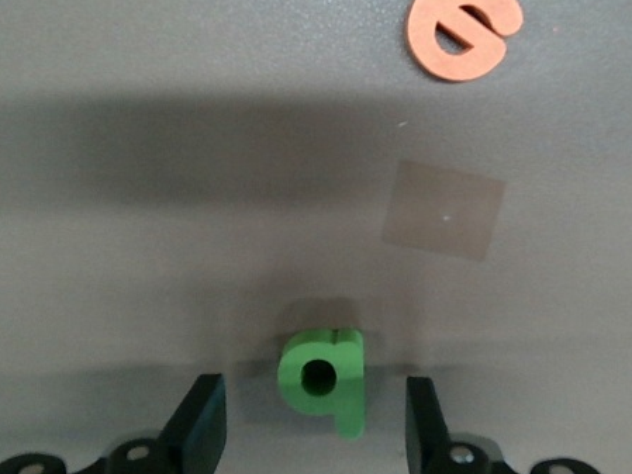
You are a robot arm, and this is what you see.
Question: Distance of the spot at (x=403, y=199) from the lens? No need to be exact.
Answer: about 15 cm

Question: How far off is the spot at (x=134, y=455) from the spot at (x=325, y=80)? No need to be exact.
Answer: about 10 cm

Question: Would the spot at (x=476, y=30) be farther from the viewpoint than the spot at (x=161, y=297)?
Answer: no

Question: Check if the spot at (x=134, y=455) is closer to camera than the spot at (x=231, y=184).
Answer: yes

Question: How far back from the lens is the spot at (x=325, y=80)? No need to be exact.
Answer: about 14 cm

